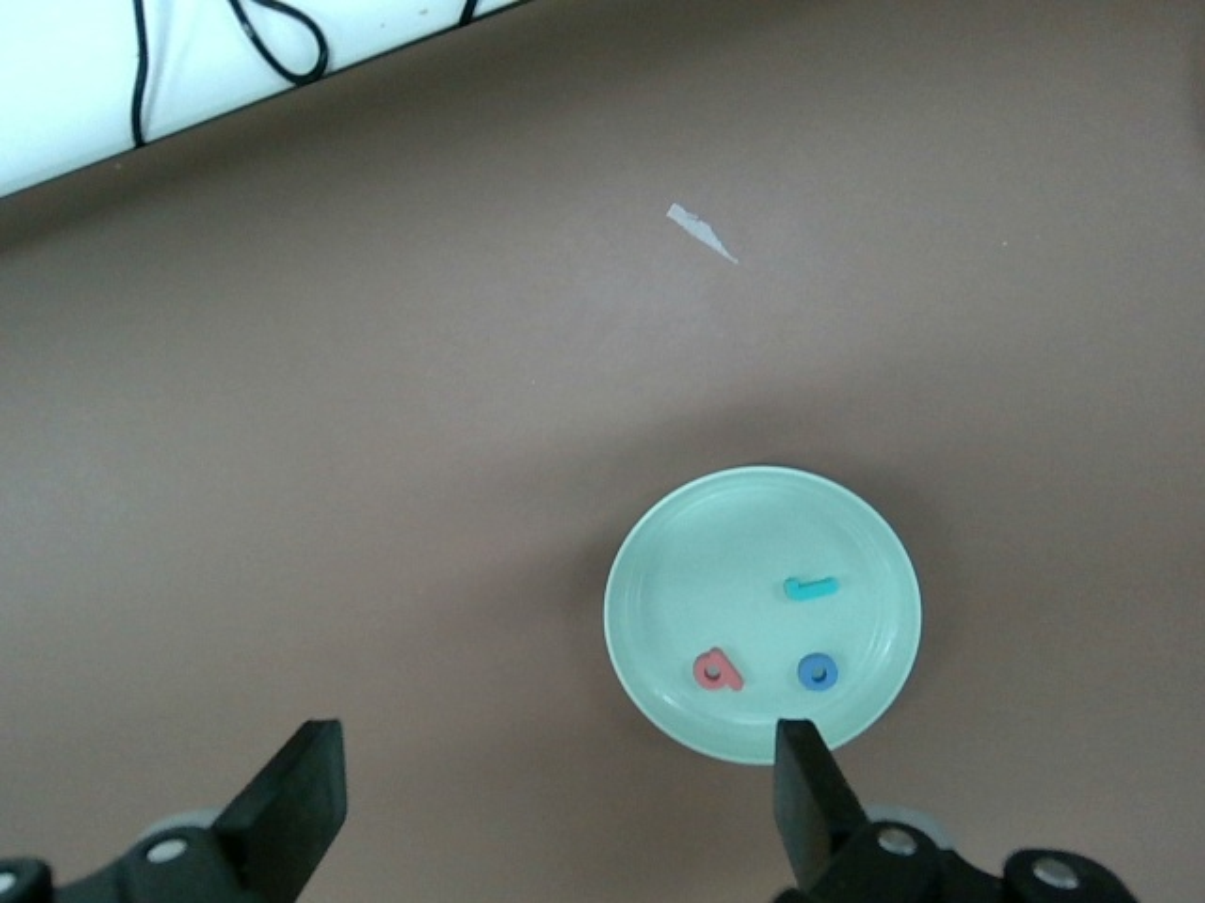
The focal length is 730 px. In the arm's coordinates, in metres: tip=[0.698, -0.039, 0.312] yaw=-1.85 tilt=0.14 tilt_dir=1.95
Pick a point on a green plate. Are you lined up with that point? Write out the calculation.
Green plate: at (716, 567)
Where the gripper would land: (647, 470)
Error right in the image ~ 0.044 m
Error up in the image ~ -0.063 m
Image right, in the arm's axes = (cos(yaw), sin(yaw)) = (cos(-1.85), sin(-1.85)) = (-0.276, -0.961)
Image up, in the arm's axes = (-sin(yaw), cos(yaw)) = (0.961, -0.276)
Move = error right * image right + error up * image up = 0.044 * (-0.276, -0.961) + (-0.063) * (0.961, -0.276) = (-0.073, -0.025) m
New position = tip + move = (0.698, -0.039) + (-0.073, -0.025) = (0.625, -0.064) m
Distance to move = sqrt((-0.073)**2 + (-0.025)**2) = 0.077 m
Lined up (within 0.02 m)? 0.077 >= 0.02, so no
